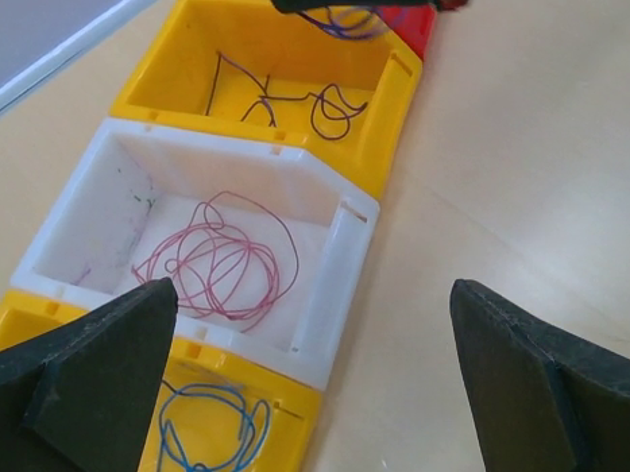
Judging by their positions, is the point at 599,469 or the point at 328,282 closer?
the point at 599,469

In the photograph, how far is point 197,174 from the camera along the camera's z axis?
35.2cm

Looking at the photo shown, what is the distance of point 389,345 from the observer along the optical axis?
320 millimetres

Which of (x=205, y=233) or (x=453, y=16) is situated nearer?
(x=205, y=233)

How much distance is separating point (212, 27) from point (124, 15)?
0.17m

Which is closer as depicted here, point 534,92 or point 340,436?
point 340,436

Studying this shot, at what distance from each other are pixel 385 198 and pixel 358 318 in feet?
0.29

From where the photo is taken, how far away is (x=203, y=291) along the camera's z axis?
1.162ft

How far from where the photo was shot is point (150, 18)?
1.648ft

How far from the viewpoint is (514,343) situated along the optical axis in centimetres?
10.0

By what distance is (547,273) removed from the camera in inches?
12.58

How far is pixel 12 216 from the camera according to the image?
423 mm

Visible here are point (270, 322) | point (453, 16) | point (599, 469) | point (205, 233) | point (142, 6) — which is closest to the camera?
point (599, 469)

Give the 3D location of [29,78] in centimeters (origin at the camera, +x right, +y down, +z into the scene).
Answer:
(-27.2, -14.9, 50.6)

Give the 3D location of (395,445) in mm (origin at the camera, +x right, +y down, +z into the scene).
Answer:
(45, 117, 294)

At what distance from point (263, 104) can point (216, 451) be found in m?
0.26

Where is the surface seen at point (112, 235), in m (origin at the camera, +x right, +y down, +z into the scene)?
(-0.135, 0.000, 0.357)

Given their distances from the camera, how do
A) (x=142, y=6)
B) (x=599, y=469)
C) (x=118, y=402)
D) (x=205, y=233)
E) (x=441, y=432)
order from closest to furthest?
(x=599, y=469)
(x=118, y=402)
(x=441, y=432)
(x=205, y=233)
(x=142, y=6)

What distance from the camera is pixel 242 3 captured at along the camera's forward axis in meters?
0.37

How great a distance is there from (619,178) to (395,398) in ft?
0.67

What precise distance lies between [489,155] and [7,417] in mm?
342

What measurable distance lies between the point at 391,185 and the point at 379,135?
4.2cm

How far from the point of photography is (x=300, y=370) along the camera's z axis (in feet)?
0.92
